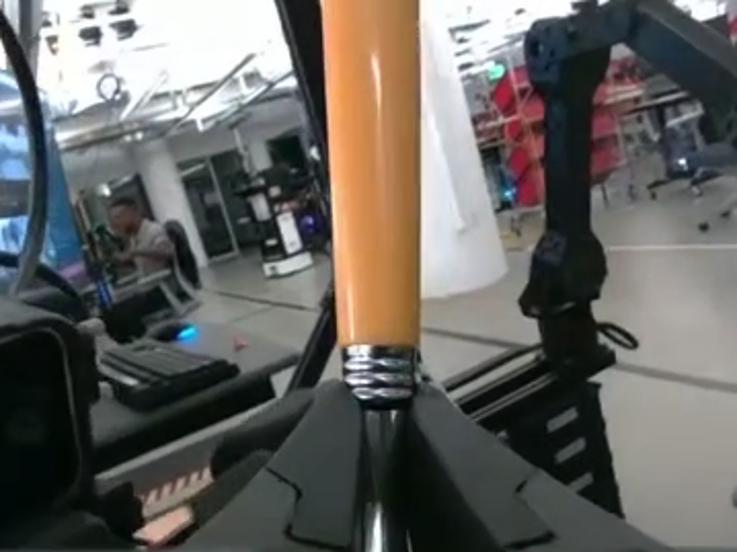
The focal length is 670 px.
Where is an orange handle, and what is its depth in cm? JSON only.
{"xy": [374, 128], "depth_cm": 9.4}
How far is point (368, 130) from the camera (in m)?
0.09
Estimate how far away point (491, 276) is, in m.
4.83
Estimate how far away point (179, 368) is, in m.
1.04
